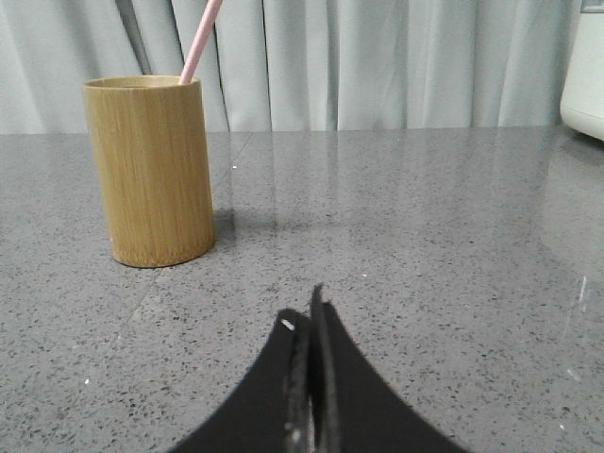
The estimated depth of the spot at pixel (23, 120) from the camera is 78.6 centimeters.
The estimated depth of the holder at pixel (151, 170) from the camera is 31.8 centimeters.
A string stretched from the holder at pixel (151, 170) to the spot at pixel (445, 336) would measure 21.5 centimeters.
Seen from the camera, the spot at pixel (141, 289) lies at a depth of 31.9 centimeters.
